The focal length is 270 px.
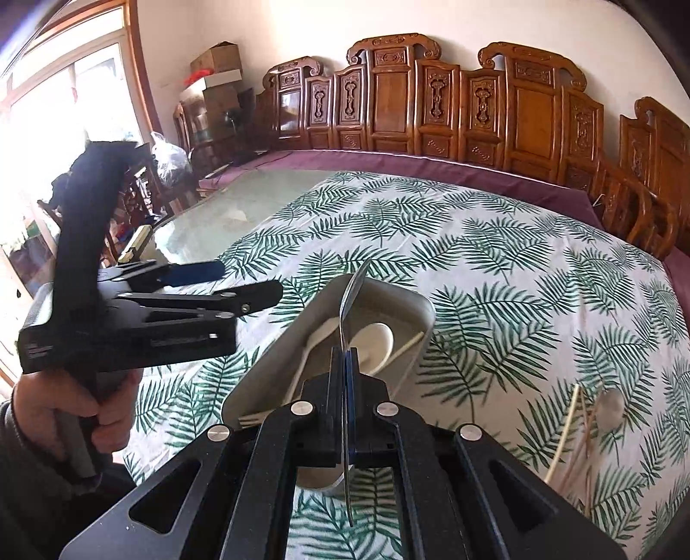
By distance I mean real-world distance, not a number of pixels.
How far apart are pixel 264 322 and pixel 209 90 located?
185.3 cm

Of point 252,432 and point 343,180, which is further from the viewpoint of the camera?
point 343,180

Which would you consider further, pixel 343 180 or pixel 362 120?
pixel 362 120

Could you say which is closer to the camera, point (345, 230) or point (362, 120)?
point (345, 230)

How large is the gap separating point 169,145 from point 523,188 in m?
2.083

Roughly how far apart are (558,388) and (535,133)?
1119 millimetres

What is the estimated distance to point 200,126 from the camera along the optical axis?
4.624 ft

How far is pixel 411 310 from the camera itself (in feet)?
0.907

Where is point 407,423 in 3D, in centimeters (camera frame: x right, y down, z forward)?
(1.9, 4.0, 7.1)

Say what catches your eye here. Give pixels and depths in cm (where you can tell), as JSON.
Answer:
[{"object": "metal spoon", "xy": [352, 292]}, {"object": "carved wooden bench", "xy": [452, 108], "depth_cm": 92.2}]

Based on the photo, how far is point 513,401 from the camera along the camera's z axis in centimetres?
20.8

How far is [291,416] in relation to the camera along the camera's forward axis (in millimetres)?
74

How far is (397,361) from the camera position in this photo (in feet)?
0.857

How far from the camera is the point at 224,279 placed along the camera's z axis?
414 mm

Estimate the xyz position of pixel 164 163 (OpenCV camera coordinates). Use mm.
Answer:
(-1234, -879, 1371)

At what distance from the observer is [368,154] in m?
1.177

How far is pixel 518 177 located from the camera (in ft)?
2.780

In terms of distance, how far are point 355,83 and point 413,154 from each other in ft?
1.725
